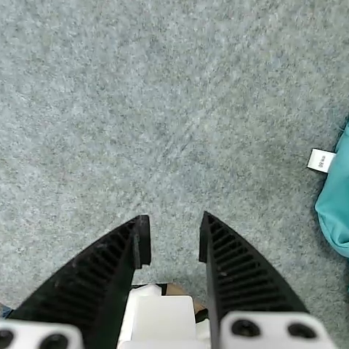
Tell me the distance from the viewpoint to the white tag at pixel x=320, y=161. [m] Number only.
0.233
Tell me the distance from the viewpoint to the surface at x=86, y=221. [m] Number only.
0.249
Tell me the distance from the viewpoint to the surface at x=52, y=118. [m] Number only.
0.227
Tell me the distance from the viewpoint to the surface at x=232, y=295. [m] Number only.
0.087
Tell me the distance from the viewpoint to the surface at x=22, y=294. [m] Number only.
0.266
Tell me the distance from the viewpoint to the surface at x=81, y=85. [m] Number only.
0.221
